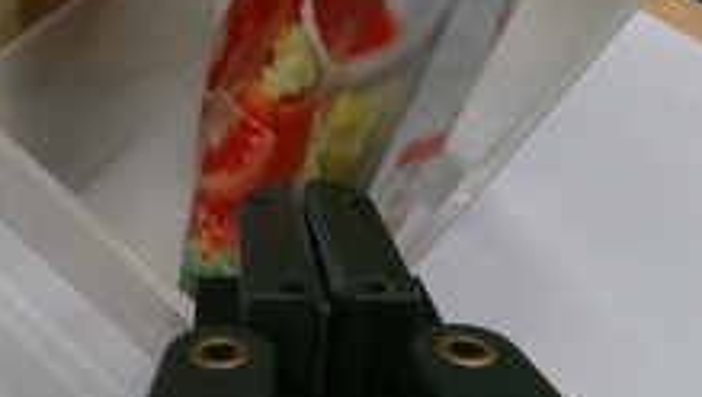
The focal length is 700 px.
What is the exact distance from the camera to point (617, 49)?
12.15 inches

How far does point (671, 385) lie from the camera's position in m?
0.208

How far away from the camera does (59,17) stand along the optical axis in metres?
0.144

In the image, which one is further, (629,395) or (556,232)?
(556,232)

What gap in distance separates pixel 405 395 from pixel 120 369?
11.2 centimetres

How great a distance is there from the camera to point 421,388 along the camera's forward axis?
2.73 inches

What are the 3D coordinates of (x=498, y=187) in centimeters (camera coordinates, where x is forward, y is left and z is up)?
(23.8, -4.7, 0.4)

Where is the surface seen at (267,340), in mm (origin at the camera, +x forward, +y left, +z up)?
(71, 9, -15)

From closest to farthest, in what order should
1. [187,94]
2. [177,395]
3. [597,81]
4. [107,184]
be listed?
[177,395] → [107,184] → [187,94] → [597,81]

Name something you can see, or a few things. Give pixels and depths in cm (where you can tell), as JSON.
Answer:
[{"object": "red-and-black bag", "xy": [283, 78]}, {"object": "bin wall", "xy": [556, 11], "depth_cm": 19.8}]

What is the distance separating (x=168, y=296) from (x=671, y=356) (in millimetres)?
154

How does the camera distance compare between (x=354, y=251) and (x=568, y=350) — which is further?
(x=568, y=350)

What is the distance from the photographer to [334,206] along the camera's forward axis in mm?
100

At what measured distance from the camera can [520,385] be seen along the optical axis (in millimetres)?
68

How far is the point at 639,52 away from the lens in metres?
0.311

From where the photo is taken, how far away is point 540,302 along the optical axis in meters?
0.214

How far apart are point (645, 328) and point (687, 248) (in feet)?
0.133
